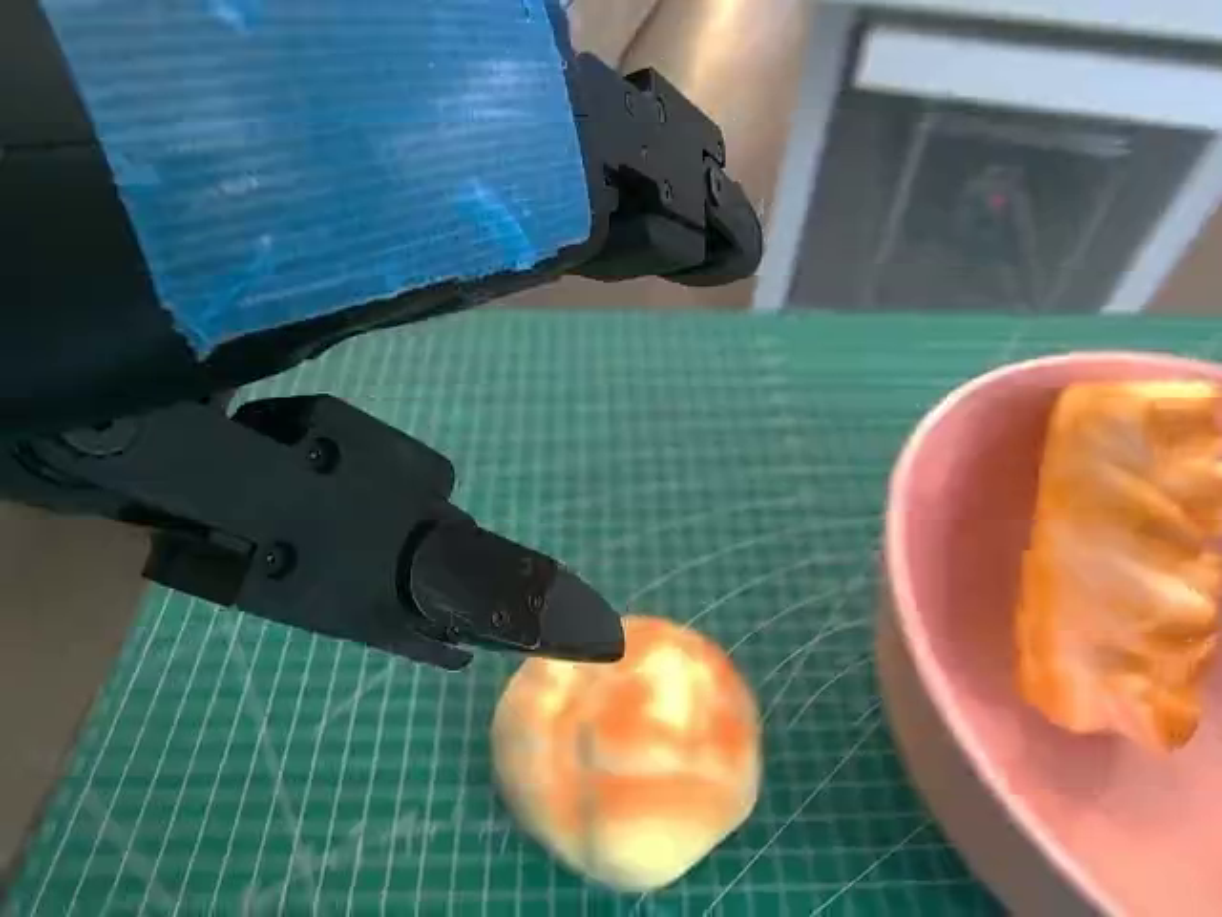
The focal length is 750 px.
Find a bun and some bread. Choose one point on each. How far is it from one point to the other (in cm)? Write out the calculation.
Bun: pixel (629, 751), depth ≈ 20.2 cm
Bread: pixel (1127, 554), depth ≈ 21.6 cm
Difference across the image ≈ 15.4 cm
Depth difference = 21.6 - 20.2 = 1.4 cm
Straight-line distance = √(difference across the image² + depth difference²) = √(15.4² + 1.4²) = 15.5 cm
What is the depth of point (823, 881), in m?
0.224
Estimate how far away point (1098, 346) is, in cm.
41.1
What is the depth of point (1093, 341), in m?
0.414
